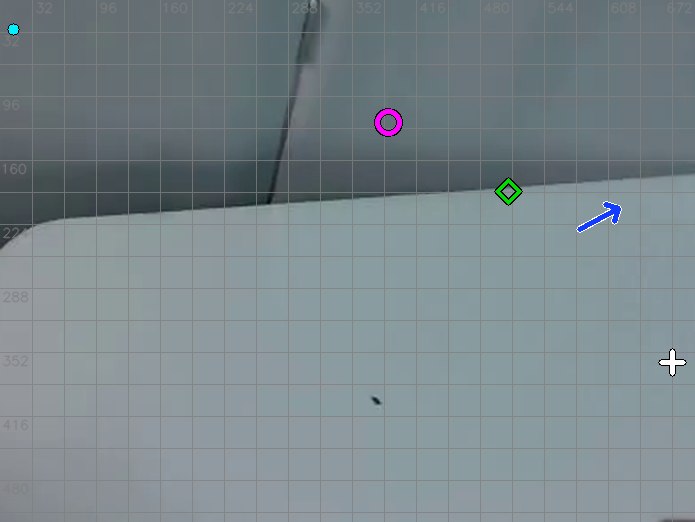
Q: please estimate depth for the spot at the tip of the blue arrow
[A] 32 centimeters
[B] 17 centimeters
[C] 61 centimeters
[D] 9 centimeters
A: [C] 61 centimeters
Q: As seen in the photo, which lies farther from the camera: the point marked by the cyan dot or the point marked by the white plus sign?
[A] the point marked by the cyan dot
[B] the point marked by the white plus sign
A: [B] the point marked by the white plus sign
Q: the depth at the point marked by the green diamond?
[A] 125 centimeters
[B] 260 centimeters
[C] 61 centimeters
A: [C] 61 centimeters
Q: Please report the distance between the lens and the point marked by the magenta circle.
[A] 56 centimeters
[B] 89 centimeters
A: [A] 56 centimeters
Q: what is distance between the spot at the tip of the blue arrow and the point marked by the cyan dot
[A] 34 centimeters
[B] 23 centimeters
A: [A] 34 centimeters
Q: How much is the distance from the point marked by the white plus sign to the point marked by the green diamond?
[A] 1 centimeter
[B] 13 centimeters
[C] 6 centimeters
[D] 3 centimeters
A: [B] 13 centimeters
